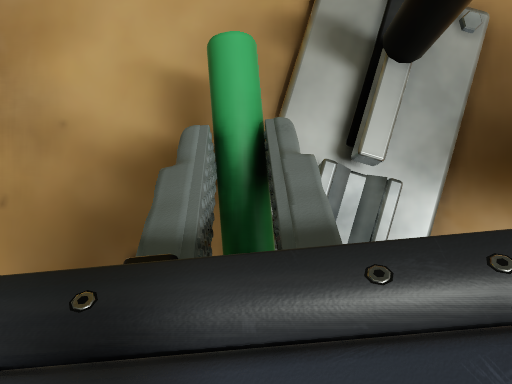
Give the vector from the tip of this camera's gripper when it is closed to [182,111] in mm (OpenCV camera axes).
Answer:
(-38, -30, 91)

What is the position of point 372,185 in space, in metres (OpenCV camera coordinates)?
(0.060, -0.003, 0.219)

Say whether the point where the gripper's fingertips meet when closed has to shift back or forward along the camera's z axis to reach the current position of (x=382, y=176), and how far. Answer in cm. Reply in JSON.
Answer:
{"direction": "forward", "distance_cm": 5.4}

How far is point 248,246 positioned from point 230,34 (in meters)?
0.080

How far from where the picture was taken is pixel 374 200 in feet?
0.708

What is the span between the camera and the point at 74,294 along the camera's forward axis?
0.242 feet

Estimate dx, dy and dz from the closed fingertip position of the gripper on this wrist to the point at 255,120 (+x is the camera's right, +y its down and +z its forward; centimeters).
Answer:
(0.6, -0.9, -0.4)

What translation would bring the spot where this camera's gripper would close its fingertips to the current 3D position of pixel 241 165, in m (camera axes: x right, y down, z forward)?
(0.001, 0.009, -0.008)

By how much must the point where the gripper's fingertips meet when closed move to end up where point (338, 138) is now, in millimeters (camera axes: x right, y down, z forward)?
(52, -12, 74)

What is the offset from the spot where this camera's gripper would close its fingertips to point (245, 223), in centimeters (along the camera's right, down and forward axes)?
(0.3, 3.0, -1.0)

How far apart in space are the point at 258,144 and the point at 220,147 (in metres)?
0.014

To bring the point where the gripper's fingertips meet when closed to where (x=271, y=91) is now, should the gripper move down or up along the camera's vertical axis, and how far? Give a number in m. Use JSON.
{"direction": "up", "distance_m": 0.042}

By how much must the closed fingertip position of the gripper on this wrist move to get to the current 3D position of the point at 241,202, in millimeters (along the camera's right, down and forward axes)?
(1, 22, -9)

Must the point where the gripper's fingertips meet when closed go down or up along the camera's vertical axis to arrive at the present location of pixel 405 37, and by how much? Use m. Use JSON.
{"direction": "up", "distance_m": 0.049}

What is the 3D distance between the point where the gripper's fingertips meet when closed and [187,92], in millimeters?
107

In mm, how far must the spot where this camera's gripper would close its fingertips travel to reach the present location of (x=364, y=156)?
72

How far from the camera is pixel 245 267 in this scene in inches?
2.97

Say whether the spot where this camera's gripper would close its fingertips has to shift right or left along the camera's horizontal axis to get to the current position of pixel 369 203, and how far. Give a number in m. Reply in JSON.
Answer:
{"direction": "right", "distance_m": 0.065}

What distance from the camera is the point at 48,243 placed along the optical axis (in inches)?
9.79
